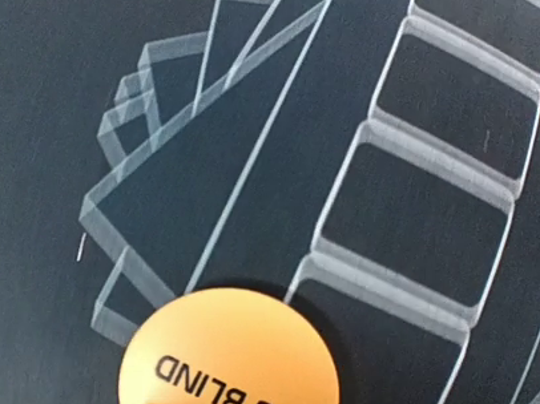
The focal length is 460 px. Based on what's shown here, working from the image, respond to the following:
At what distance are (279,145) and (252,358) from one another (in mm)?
49

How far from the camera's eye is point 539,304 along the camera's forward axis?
0.103 metres

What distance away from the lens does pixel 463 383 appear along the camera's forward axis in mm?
98

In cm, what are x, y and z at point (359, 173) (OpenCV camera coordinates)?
(2.1, -0.7, 10.7)

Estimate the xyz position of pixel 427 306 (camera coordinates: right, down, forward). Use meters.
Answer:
(0.037, 0.024, 0.102)

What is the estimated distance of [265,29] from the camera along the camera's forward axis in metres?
0.113

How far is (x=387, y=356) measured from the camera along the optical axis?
0.099 meters

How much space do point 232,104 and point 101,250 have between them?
1.84 inches

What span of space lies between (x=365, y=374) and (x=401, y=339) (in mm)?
12

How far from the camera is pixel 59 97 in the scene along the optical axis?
0.107m

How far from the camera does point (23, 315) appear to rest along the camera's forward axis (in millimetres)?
97

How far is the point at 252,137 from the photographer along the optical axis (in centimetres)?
10.7

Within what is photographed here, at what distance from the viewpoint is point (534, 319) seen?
4.01 inches

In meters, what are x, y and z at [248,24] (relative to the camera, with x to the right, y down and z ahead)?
(-0.005, -0.046, 0.113)

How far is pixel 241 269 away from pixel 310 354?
0.080 feet

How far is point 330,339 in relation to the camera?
0.099 meters

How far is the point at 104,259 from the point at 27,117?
0.144 feet

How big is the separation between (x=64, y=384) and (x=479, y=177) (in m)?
0.114
